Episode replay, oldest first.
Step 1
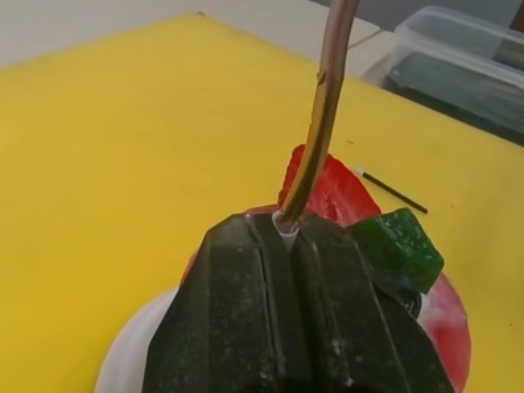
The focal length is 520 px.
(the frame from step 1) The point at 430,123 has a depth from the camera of 43 cm.
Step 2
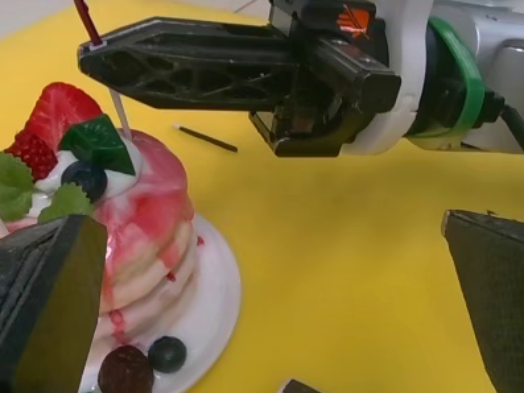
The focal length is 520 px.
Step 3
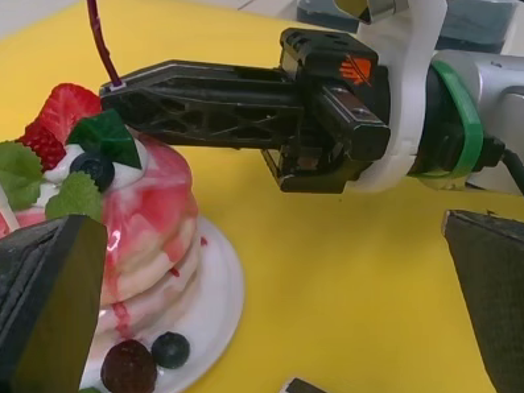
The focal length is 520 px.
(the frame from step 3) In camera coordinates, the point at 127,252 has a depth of 18 cm.
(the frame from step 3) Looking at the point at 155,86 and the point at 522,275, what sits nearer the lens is the point at 522,275.
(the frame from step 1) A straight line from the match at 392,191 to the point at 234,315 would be 28 cm long.
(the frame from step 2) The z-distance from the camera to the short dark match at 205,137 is 33 cm.
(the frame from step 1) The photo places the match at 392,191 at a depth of 33 cm.
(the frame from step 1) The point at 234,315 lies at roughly 6 cm from the camera.
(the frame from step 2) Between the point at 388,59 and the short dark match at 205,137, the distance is 17 cm.
